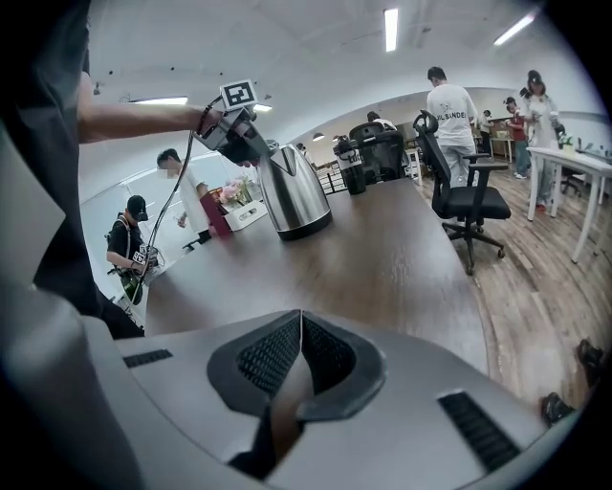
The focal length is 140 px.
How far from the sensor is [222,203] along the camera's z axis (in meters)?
0.771

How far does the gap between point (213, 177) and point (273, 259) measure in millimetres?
3775

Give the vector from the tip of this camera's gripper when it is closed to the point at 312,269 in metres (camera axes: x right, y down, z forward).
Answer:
(0.019, -0.012, 0.105)

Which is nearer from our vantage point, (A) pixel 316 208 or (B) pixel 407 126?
(A) pixel 316 208

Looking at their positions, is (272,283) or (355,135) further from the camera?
(355,135)

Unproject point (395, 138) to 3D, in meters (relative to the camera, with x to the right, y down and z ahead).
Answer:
(0.703, -0.794, 0.858)

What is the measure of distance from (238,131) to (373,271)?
1.181 ft

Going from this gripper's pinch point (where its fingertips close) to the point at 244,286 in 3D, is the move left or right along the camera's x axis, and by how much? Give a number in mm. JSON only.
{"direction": "left", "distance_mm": 98}

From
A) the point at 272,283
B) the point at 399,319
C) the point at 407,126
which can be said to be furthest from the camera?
the point at 407,126

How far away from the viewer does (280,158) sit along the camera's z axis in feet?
0.879

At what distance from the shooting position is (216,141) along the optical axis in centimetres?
24.5

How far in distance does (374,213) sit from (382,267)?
0.175 metres

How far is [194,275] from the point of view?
1.305 feet

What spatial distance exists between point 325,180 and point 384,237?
478.3 cm

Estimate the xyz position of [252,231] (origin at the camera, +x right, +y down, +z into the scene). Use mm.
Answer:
(-222, -46, 607)

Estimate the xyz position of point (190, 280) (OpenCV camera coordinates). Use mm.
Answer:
(-347, 121, 368)

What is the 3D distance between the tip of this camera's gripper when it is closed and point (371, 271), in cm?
10.5

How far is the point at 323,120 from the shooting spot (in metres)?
3.482

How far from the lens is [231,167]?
3396mm

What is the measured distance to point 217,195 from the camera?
2.519ft

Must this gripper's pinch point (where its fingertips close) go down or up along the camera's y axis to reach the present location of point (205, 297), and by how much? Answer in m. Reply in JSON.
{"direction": "down", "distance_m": 0.061}

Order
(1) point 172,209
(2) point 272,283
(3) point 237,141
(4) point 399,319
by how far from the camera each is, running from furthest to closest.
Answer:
1. (1) point 172,209
2. (3) point 237,141
3. (2) point 272,283
4. (4) point 399,319

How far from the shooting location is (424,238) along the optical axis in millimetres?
165

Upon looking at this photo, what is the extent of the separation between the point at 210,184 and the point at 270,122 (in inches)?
120.69

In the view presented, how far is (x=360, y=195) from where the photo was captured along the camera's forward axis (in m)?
0.469

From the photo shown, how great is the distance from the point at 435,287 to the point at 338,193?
23.35 inches

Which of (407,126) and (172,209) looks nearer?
(172,209)
